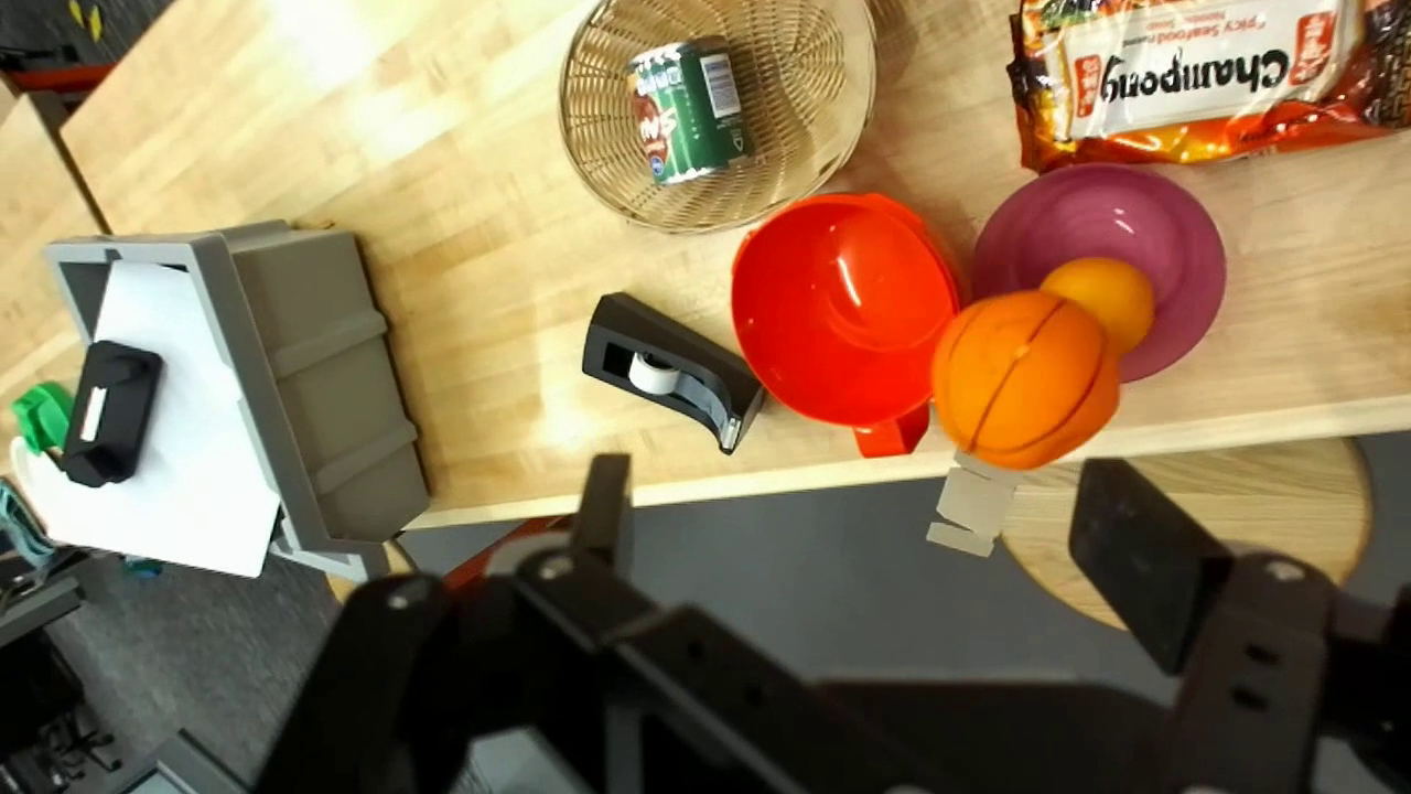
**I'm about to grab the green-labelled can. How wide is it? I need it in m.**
0.063

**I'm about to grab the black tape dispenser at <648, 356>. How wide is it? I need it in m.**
0.060

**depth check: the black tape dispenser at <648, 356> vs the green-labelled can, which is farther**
black tape dispenser

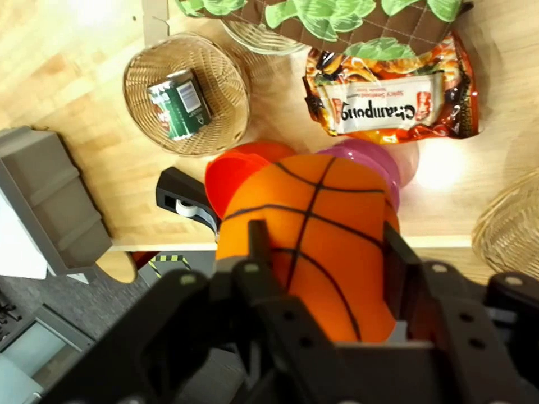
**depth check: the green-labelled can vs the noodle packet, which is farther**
green-labelled can

